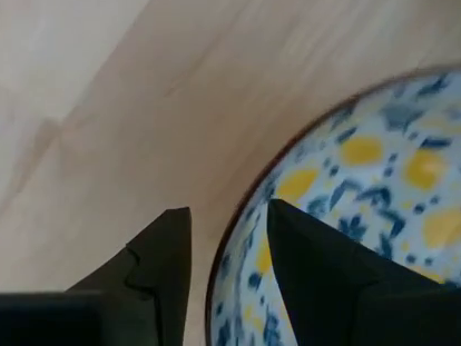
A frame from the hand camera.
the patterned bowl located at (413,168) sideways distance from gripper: Right: 6.7 centimeters
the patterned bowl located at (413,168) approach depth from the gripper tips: 1.9 centimeters
